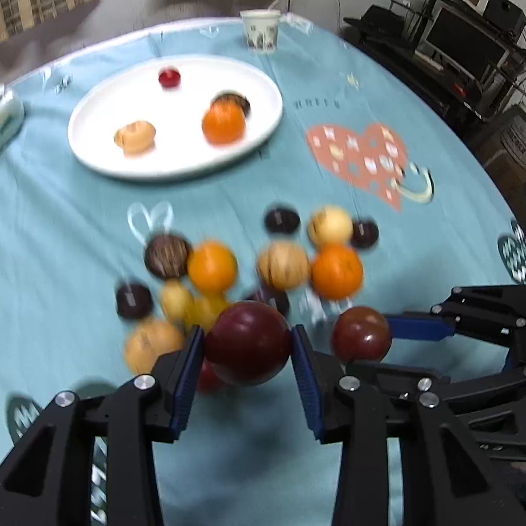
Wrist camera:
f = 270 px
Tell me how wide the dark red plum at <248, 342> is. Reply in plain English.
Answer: The width across the dark red plum at <248, 342> works out to 3.8 centimeters.
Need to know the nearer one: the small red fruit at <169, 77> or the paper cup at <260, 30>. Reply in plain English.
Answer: Depth-wise, of the small red fruit at <169, 77> and the paper cup at <260, 30>, the nearer is the small red fruit.
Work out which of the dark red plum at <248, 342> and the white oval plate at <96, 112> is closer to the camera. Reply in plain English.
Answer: Of the dark red plum at <248, 342> and the white oval plate at <96, 112>, the shallower in depth is the dark red plum.
